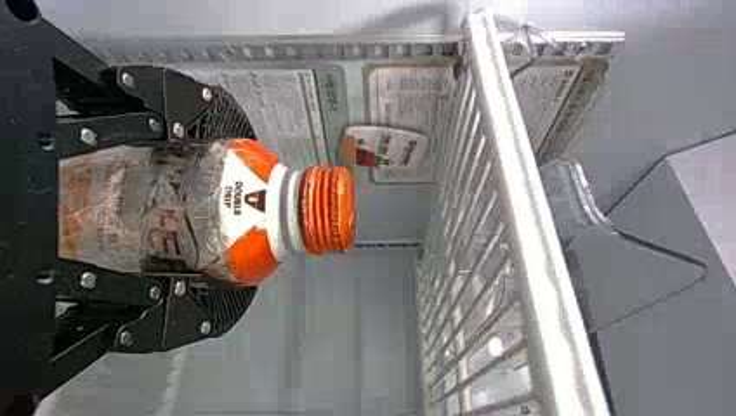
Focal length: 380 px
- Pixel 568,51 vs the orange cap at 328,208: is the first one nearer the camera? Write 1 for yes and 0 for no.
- 0
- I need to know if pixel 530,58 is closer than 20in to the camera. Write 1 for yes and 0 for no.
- 1
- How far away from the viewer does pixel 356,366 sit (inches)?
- Around 17.0in.
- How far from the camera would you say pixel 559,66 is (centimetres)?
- Around 25.1cm.
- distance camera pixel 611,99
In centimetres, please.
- Around 27.6cm.
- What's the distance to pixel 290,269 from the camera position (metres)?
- Around 0.490m.
